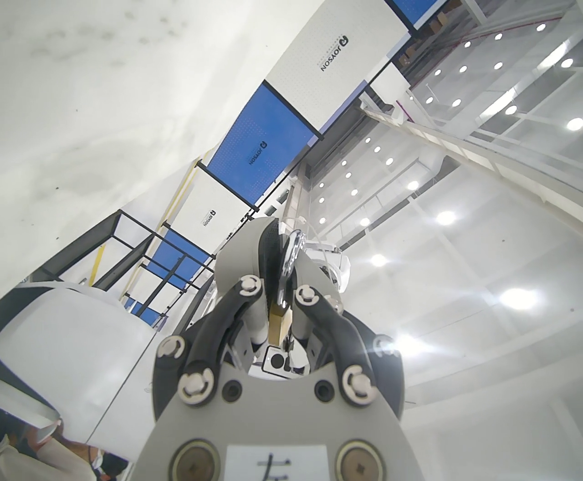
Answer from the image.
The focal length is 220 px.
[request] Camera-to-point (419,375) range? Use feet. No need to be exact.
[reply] Roughly 22ft.
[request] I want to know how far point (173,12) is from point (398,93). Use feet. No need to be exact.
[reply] Roughly 41ft.
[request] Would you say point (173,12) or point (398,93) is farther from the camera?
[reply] Point (398,93).
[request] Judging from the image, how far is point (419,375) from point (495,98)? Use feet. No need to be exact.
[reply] Roughly 35ft.
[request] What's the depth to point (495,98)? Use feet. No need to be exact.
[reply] Roughly 25ft.
